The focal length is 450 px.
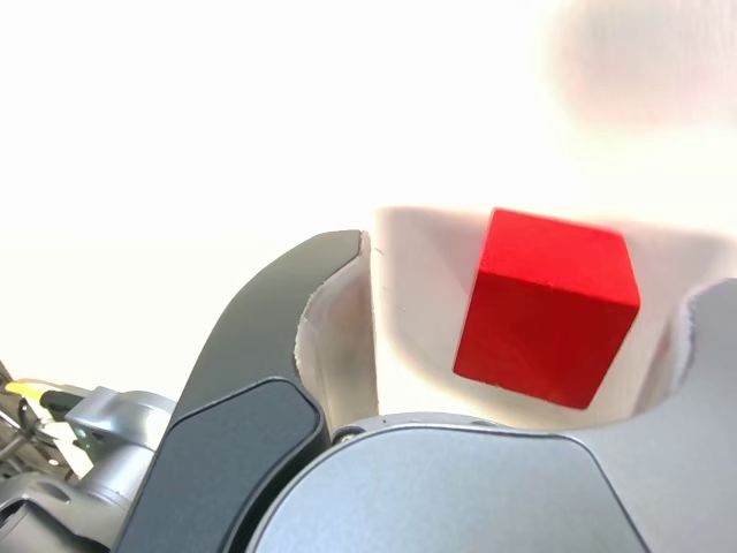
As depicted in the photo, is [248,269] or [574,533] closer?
[574,533]

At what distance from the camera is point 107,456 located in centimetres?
28.7

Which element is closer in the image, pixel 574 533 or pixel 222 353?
pixel 574 533

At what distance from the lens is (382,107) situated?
14.4 cm

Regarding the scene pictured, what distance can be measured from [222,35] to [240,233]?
78 mm

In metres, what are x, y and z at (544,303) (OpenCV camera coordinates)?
(0.047, 0.007, 0.119)

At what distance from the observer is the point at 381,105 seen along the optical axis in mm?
144

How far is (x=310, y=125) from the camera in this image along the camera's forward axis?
0.16 meters

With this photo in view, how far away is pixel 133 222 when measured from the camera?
0.22 m

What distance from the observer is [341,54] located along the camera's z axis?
14.0 centimetres

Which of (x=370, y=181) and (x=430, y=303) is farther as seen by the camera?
(x=430, y=303)

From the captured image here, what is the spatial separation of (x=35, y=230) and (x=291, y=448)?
258 millimetres

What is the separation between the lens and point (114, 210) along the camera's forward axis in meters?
0.22

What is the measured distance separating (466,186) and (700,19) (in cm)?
6.9

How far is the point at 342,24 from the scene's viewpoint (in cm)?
13.5

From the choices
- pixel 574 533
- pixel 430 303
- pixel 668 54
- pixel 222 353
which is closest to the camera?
pixel 574 533

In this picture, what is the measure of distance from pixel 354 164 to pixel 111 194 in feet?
0.42

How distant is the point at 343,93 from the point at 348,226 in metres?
0.05

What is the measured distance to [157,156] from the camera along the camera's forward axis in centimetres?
18.8

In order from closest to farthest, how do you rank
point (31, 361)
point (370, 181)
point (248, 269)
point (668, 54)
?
point (668, 54) < point (370, 181) < point (248, 269) < point (31, 361)

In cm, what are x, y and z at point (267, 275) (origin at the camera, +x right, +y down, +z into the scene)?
(-2.1, 0.0, 9.8)

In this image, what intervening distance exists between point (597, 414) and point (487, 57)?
0.14 metres

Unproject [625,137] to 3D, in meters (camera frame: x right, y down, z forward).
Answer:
(0.072, -0.039, 0.123)
